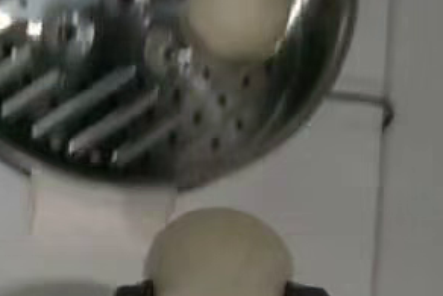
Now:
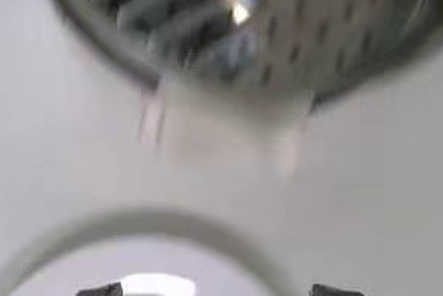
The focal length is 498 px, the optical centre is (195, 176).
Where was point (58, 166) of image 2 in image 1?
out of view
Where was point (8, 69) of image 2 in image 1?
out of view
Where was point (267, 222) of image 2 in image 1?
out of view
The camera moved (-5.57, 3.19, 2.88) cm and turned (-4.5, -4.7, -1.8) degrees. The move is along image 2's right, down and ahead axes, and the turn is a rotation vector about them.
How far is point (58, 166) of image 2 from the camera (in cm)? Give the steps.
Same point in image 1: out of view, so can't triangulate
Depth ≈ 43.9 cm
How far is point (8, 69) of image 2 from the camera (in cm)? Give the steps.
Same point in image 1: out of view, so can't triangulate
Depth ≈ 43.5 cm
